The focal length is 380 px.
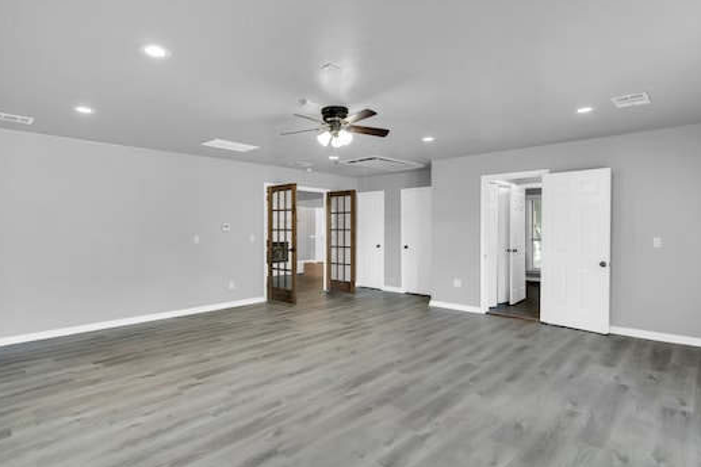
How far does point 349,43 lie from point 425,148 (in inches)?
136

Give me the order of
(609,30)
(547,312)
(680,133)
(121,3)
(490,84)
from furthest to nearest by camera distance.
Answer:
(547,312)
(680,133)
(490,84)
(609,30)
(121,3)

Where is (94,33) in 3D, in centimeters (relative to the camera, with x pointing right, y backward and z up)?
(-159, -236, 124)

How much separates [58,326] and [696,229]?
797 centimetres

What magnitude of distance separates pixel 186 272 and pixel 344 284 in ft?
11.3

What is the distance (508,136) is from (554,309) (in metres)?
2.53

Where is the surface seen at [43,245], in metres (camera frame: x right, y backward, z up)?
(-3.92, -4.78, -0.16)

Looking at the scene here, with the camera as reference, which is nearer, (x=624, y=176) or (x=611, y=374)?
(x=611, y=374)

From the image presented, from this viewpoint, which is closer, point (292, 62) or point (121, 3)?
point (121, 3)

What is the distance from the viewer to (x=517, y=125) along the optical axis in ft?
15.0

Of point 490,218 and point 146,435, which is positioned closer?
point 146,435

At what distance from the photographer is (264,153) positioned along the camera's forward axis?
6120mm

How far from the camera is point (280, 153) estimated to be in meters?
6.13

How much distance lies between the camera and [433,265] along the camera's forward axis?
22.5ft

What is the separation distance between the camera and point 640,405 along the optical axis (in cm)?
308

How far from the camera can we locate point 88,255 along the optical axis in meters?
5.14

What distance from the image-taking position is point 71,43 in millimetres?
2492

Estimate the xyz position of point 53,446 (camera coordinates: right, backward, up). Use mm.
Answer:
(-1940, -2421, -1388)

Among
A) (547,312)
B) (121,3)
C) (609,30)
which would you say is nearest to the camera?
(121,3)

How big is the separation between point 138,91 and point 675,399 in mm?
5230

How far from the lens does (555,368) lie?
12.7ft

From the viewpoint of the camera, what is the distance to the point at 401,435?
2596 millimetres

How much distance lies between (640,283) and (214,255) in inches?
245
